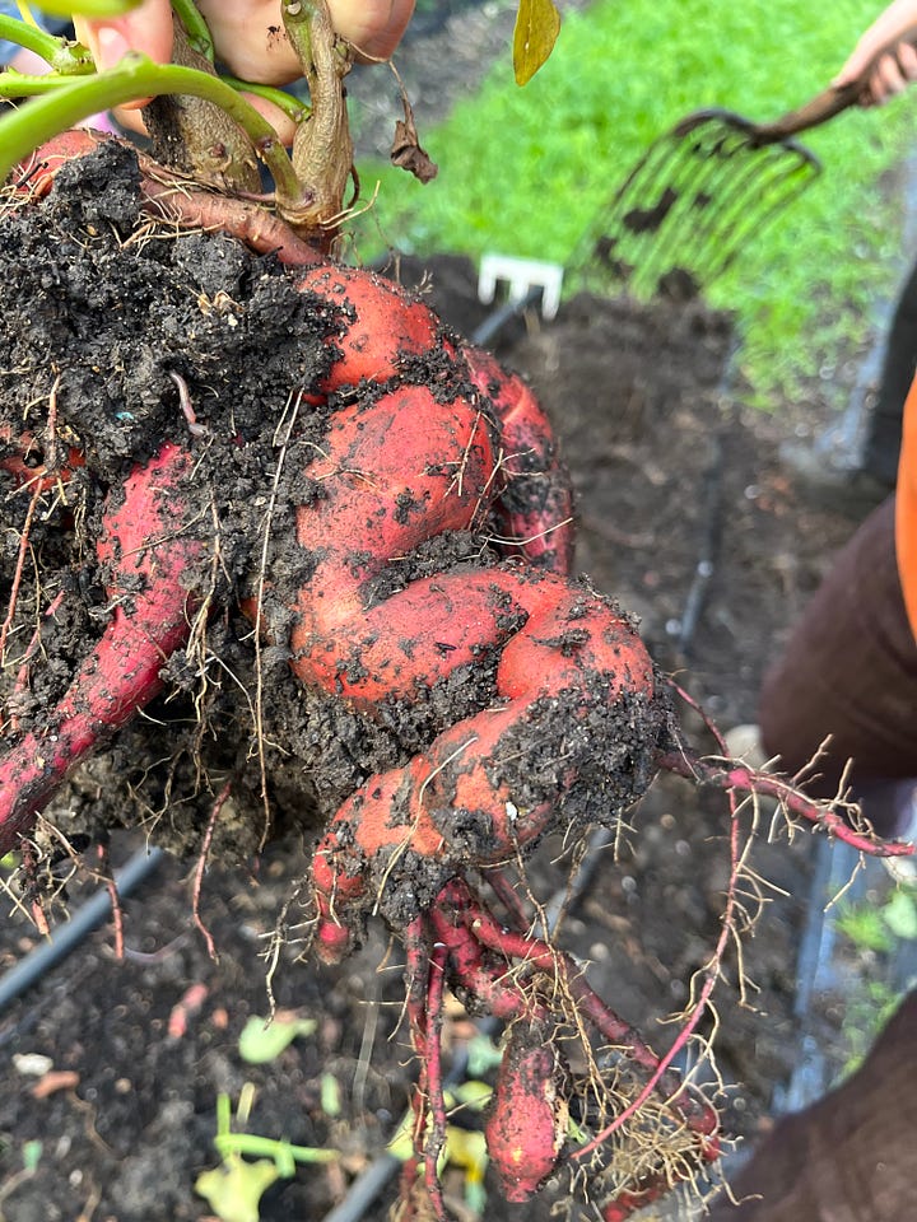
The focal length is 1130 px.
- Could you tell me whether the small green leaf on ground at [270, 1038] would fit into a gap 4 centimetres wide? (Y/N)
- Y.
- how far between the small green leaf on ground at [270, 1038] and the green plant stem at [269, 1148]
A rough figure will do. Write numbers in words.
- Five centimetres.
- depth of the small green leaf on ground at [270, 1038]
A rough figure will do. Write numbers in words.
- Fifty-nine centimetres.
